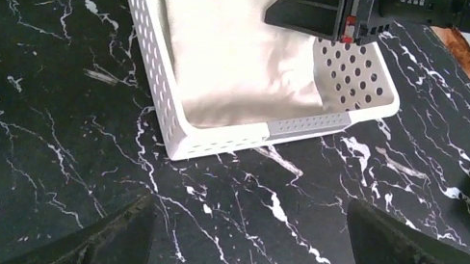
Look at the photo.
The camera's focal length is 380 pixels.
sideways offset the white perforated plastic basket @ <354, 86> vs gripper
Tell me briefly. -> Approximately 10 centimetres to the right.
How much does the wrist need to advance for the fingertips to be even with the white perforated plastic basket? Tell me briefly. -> Something like 22 centimetres.
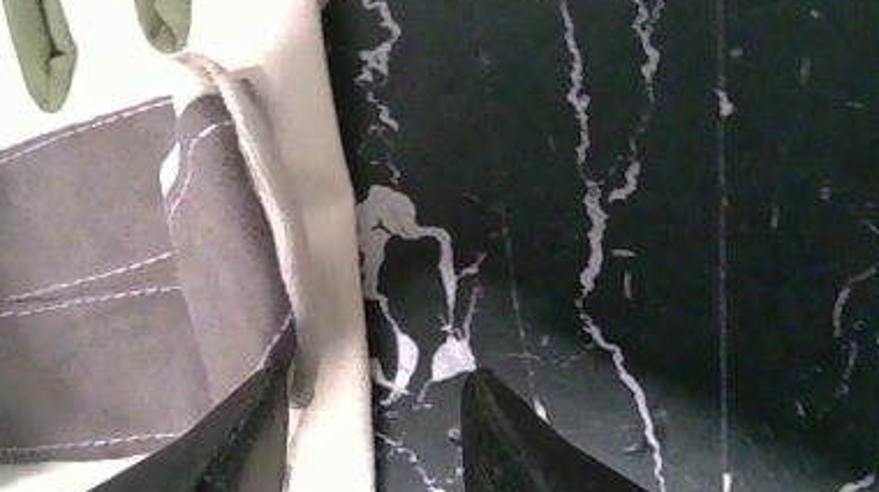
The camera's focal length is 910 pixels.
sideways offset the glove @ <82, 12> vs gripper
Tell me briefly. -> Approximately 6 centimetres to the left.
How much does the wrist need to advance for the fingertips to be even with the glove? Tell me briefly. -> Something like 8 centimetres.
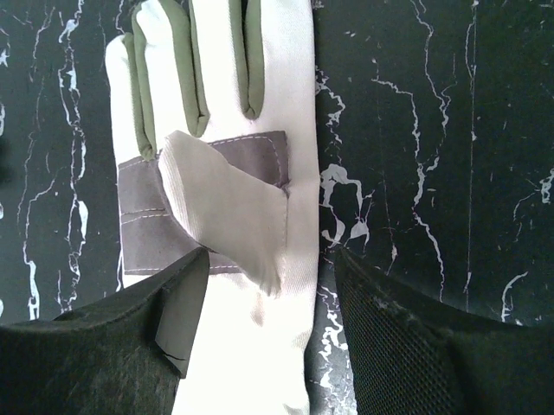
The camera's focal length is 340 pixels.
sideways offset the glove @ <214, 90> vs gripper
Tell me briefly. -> Approximately 3 centimetres to the left.
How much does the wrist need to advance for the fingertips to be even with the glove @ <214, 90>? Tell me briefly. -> Something like 9 centimetres.
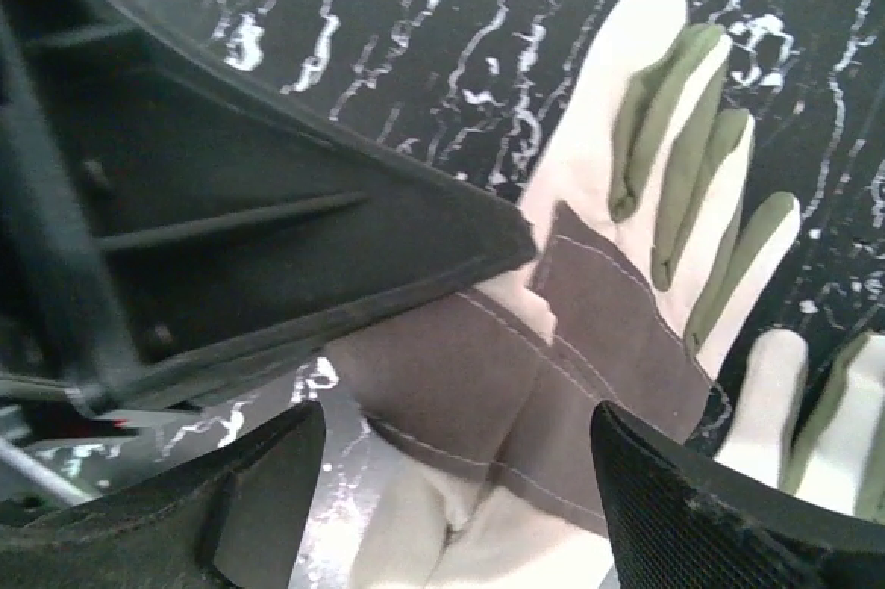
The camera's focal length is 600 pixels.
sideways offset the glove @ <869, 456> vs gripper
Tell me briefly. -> Approximately 18 centimetres to the right.
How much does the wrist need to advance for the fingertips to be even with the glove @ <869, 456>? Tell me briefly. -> Something like 5 centimetres.
